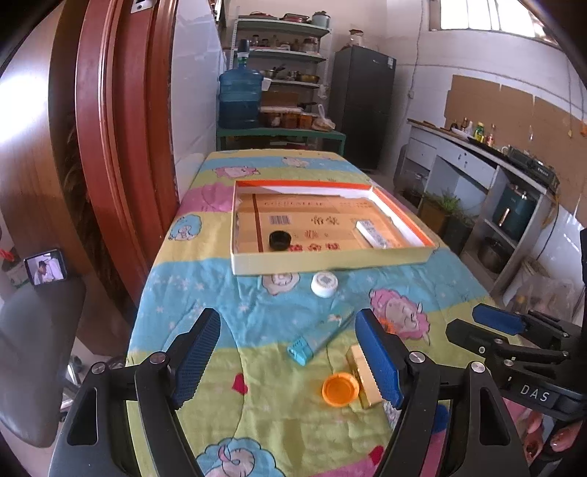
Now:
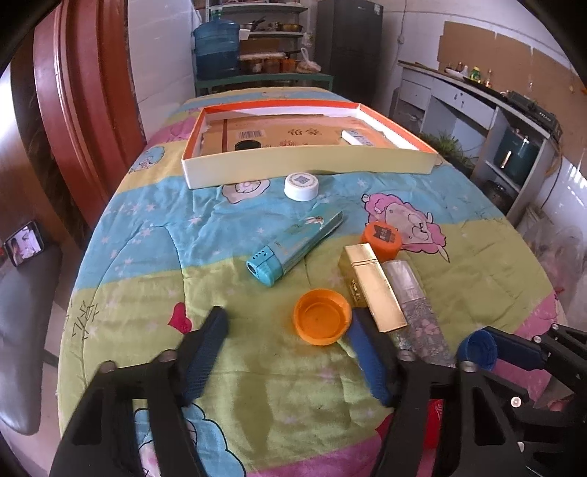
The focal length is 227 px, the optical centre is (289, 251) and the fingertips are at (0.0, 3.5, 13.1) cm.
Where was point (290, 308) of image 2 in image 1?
[318, 381]
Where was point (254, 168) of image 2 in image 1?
[287, 265]
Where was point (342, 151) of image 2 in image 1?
[357, 254]
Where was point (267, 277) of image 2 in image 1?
[303, 360]
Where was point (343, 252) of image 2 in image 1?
[350, 348]
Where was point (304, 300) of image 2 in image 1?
[330, 379]
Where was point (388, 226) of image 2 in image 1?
[386, 319]
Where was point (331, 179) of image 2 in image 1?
[347, 276]
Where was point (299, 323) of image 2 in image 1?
[325, 392]
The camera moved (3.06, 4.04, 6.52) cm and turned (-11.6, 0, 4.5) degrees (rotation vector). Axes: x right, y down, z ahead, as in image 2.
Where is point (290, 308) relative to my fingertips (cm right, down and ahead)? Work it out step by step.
Same point in image 1: (318, 381)
Lens distortion: too large to triangulate
Depth by eye ≈ 12.8 cm
Right of the camera = (x - centre x) · depth / focal length = (290 - 289) · 12.8 / 227 = 0.1 cm
Down from the camera = (y - centre y) · depth / focal length = (308 - 251) · 12.8 / 227 = 3.2 cm
From the fingertips = (right, down, depth) - fingertips = (0.1, 3.2, 12.8) - (0.0, 3.5, 13.1) = (0.1, -0.3, -0.3) cm
Between the fingers? yes
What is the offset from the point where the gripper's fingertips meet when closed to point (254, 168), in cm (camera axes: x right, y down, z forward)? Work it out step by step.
Same point in image 1: (287, 265)
Lens distortion: too large to triangulate
Depth by eye ≈ 20.0 cm
Right of the camera ≈ -3.3 cm
Down from the camera ≈ -7.8 cm
From the fingertips = (right, down, depth) - fingertips = (-3.3, -7.8, 20.0) - (0.0, 3.5, 13.1) = (-3.3, -11.3, 6.9) cm
Between the fingers? no
